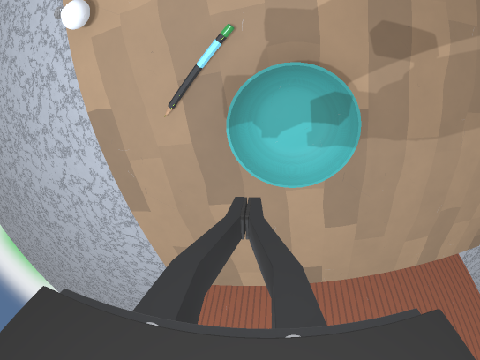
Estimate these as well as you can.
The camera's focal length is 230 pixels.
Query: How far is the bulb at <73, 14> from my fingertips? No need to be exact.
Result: 284 millimetres.
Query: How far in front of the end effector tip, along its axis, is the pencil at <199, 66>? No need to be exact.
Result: 104 millimetres.
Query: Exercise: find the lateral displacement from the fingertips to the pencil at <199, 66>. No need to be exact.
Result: Left 57 millimetres.
